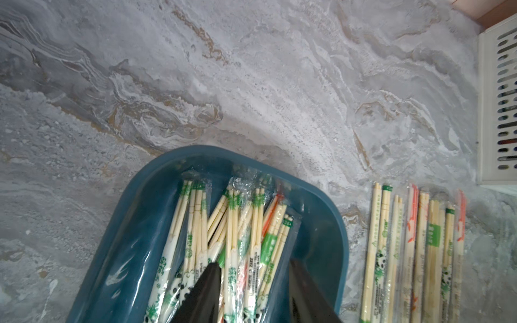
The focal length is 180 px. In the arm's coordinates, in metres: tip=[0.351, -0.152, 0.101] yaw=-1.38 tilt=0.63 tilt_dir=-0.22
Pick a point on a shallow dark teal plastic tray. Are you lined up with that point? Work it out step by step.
Shallow dark teal plastic tray: at (114, 293)
Going straight down, the gripper lands at: (231, 232)
Gap right in the picture ≈ -0.092 m
Gap up in the picture ≈ -0.036 m
Picture right, in the arm's axes = (cos(yaw), sin(yaw)) = (cos(-1.38), sin(-1.38)) = (0.190, -0.982)
Picture up, in the arm's axes = (-sin(yaw), cos(yaw)) = (0.982, 0.190)
Move = gap right * picture right + gap up * picture up = -0.092 * (0.190, -0.982) + (-0.036) * (0.982, 0.190) = (-0.053, 0.084) m
New position = tip + move = (0.351, -0.152) + (-0.053, 0.084) = (0.298, -0.068) m
Length of the move = sqrt((-0.053)^2 + 0.084^2) = 0.099 m
Lined up (within 0.02 m)? 0.099 >= 0.02, so no
